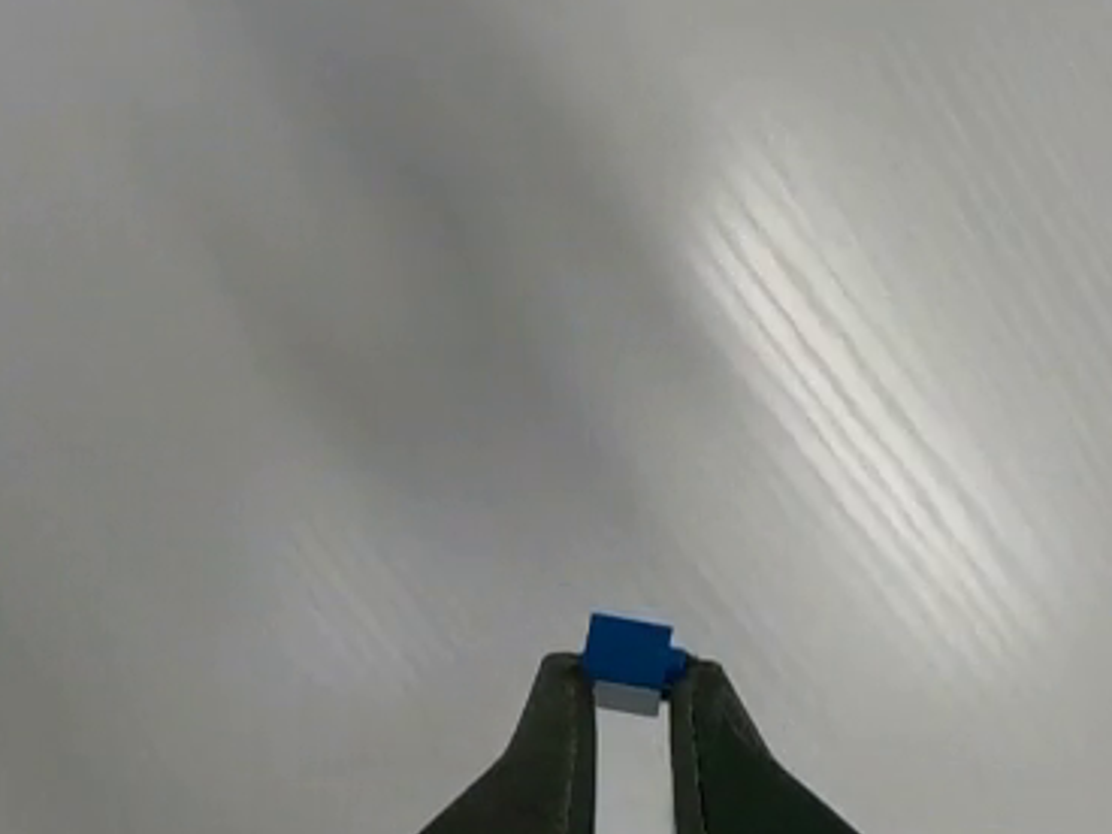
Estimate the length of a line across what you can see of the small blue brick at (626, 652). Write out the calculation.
Real size ≈ 1.2 cm
Opposite edges: (588, 645), (686, 663)
Size in the image = √((686 - 588)² + (663 - 645)²) = 100 px
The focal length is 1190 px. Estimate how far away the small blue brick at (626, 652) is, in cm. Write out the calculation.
Distance = focal length · real size / size in the image = 1190 · 1.2 / 100 = 14.3 cm
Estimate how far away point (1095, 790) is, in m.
0.290
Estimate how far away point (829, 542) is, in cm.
27.4
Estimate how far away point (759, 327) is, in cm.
26.2
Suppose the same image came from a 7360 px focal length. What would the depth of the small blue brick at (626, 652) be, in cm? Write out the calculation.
Distance = focal length · real size / size in the image = 7360 · 1.2 / 100 = 88.3 cm
